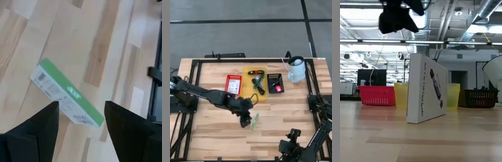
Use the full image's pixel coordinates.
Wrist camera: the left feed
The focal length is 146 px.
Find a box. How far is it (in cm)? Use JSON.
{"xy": [67, 93], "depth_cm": 19.1}
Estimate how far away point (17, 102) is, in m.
0.242
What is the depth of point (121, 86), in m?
0.329
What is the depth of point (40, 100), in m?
0.257
